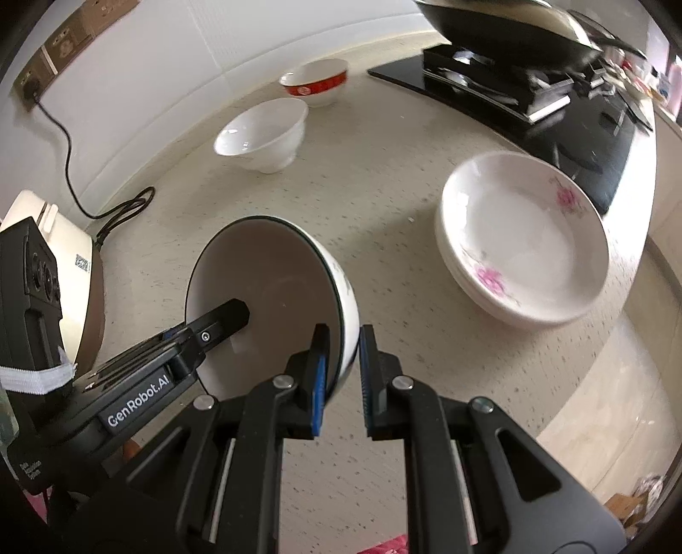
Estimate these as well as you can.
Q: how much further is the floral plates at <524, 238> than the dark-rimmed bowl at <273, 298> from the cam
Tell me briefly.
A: My estimate is 0.028 m.
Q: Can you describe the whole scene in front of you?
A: I'm looking at a speckled kitchen counter, with my gripper at a white bowl that has a dark rim. Two more bowls sit near the tiled wall, and a stack of white plates with pink flowers is on the right. Behind the plates, a dark pan with a lid rests on a black gas hob.
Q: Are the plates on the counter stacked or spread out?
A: They are stacked.
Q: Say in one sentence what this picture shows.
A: A black gripper is at a dark-rimmed bowl on a kitchen counter, with other bowls, floral plates and a gas hob around it.
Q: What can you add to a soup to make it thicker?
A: Cornstarch mixed with water
